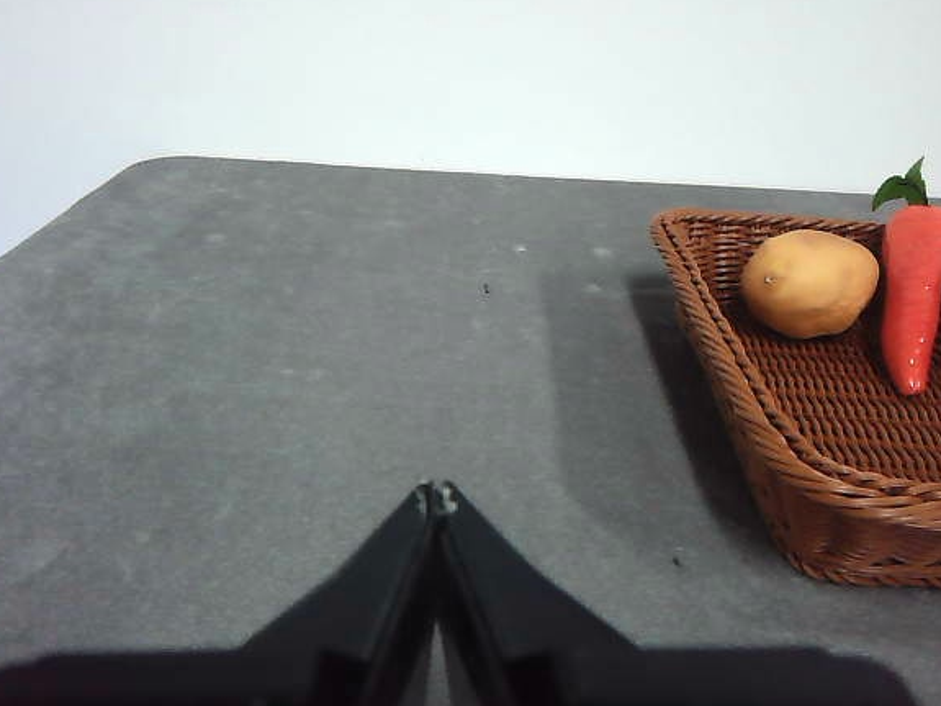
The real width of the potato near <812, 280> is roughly 7 centimeters.
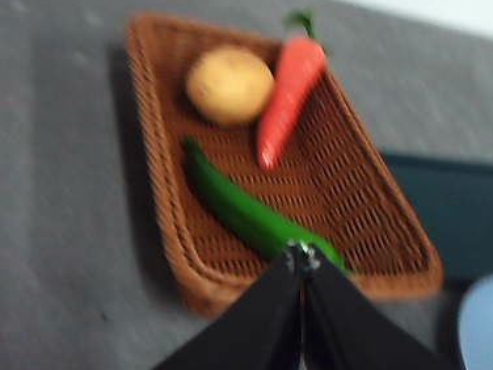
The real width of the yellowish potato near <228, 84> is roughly 7 centimeters.
